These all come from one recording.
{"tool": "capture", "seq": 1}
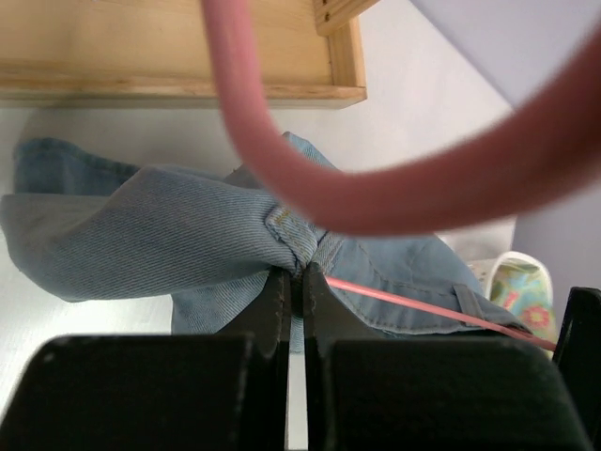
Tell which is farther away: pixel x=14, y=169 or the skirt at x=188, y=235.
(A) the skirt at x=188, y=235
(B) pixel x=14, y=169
B
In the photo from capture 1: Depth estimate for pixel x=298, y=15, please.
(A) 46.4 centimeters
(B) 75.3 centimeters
A
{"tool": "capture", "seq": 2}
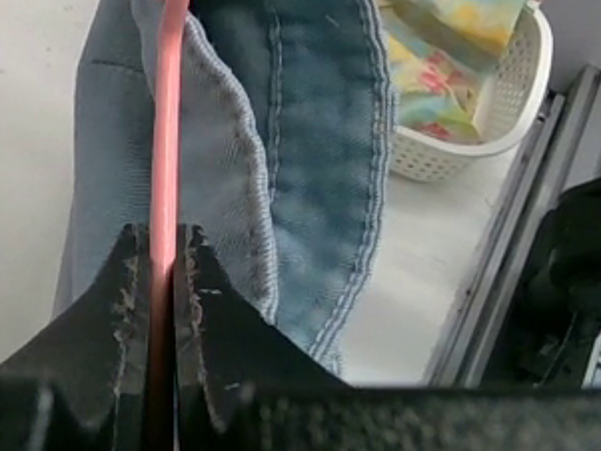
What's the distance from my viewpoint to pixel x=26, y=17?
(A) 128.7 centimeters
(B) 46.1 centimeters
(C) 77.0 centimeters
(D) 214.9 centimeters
C
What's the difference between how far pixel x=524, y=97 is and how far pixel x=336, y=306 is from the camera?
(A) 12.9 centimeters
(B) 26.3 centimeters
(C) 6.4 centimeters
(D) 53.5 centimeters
D
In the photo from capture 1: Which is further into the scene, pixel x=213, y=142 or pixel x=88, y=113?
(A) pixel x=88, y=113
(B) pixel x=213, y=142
B
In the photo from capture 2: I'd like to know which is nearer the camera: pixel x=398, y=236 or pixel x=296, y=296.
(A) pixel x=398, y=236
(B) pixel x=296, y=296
B
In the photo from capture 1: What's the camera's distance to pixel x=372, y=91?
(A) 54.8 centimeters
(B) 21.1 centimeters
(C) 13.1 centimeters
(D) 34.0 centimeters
A
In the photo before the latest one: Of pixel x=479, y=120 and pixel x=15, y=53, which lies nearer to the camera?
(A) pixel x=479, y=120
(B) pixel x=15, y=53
B
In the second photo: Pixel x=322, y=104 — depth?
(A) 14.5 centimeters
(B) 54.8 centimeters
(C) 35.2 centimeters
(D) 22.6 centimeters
D
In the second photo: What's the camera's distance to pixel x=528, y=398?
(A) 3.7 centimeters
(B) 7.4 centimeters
A
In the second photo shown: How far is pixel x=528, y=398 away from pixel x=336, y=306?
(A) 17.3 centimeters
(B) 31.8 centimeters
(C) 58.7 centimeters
A
